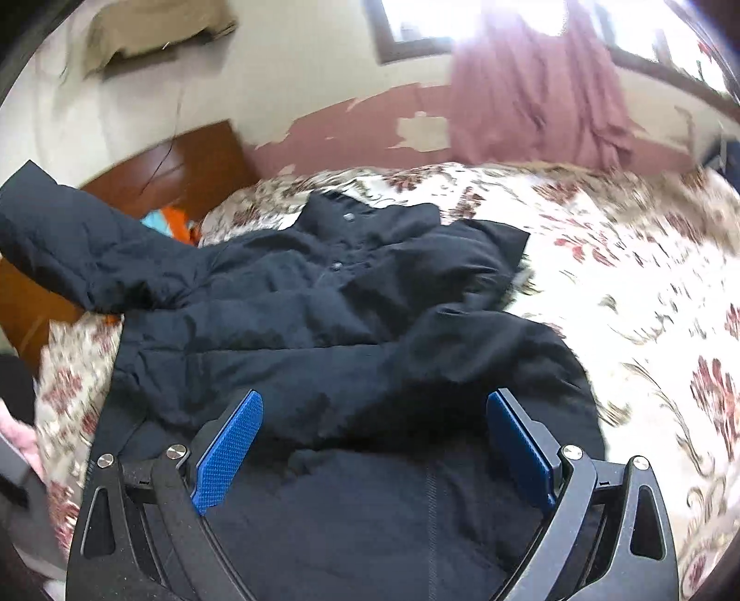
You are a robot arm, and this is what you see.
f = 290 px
Q1. Out of the point at (254, 125) and the large dark navy padded jacket at pixel (351, 324), which is closer in?
A1. the large dark navy padded jacket at pixel (351, 324)

Q2. Looking at this photo, would you say the point at (468, 522) is nearer to the camera than the point at (168, 402)? Write 1 for yes and 0 for no.
A2. 1

Q3. Guess how far the point at (207, 403) is from the lens. Give it in inches.
A3. around 8.5 inches

Q4. From the camera's point of view, which is nearer: the point at (474, 358) or the point at (482, 249)?
A4. the point at (474, 358)

Q5. Work out how far the point at (258, 481) is from the camera's viewpoint. Give it in inches.
A5. around 6.8 inches

Q6. Find the real distance, not the image one, between the large dark navy padded jacket at pixel (351, 324) and the point at (207, 403). Give it in inches.
A6. around 6.1 inches

